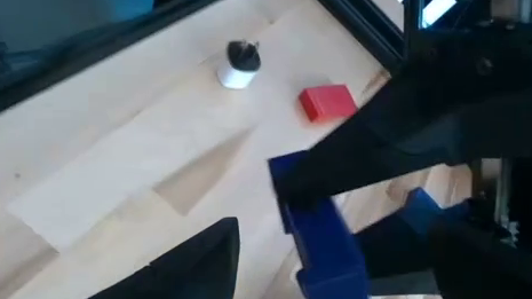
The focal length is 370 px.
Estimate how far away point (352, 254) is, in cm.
9.3
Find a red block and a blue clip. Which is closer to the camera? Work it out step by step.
Red block: at (327, 102), depth ~ 39.6 cm
Blue clip: at (333, 274), depth ~ 9.0 cm
Comparison: 9.0 < 39.6
Closer: blue clip
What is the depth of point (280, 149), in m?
0.353
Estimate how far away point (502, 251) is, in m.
0.080
